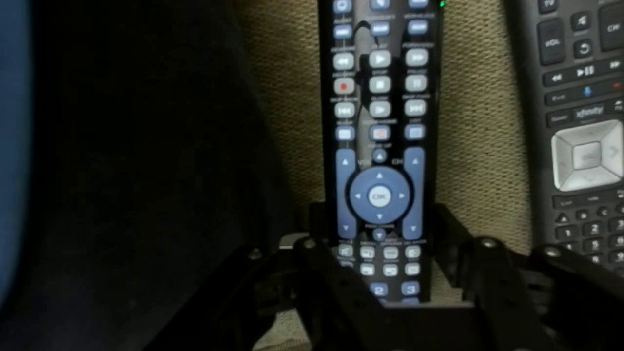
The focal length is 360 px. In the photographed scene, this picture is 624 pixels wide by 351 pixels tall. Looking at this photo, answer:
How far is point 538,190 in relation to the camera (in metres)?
0.20

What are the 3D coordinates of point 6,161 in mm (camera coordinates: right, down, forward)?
(-66, -4, 77)

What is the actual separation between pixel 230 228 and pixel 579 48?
0.595ft

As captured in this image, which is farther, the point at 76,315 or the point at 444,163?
the point at 444,163

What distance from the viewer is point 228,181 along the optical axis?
0.14 meters

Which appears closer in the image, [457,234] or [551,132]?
[457,234]

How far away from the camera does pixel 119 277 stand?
4.25 inches

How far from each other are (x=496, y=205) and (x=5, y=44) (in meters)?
0.23

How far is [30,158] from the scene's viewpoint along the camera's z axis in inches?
3.25

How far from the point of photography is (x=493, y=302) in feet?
0.29

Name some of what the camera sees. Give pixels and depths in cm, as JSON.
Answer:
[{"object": "blue-keyed remote", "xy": [380, 151], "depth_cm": 14.1}, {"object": "sofa", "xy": [479, 127], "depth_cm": 20.6}, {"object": "xfinity remote", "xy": [584, 156], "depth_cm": 18.4}]

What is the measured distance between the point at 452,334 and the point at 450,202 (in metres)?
0.14

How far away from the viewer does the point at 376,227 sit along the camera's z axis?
0.15 metres

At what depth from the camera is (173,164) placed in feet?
0.38

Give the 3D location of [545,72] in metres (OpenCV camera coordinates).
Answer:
(0.114, -0.052, 0.176)

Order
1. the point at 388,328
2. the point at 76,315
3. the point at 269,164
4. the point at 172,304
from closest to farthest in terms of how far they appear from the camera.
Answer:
the point at 388,328 → the point at 76,315 → the point at 172,304 → the point at 269,164

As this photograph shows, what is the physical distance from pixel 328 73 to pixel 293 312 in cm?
19.3

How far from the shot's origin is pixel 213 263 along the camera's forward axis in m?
0.14
